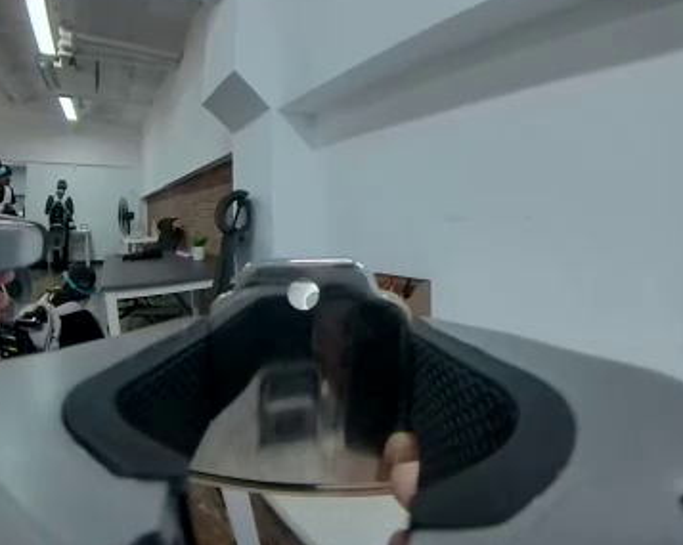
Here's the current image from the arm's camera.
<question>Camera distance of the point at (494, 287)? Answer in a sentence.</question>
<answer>The z-distance from the camera to the point at (494, 287) is 675 millimetres.</answer>
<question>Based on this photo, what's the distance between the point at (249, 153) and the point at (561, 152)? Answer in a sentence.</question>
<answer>As the crow flies, the point at (249, 153) to the point at (561, 152) is 1054 millimetres.</answer>
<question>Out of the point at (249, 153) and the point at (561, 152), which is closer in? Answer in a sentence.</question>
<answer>In the comparison between the point at (249, 153) and the point at (561, 152), the closer to the camera is the point at (561, 152).</answer>
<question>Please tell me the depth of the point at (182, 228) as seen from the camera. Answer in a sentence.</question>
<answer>The point at (182, 228) appears at a camera distance of 2638 millimetres.</answer>
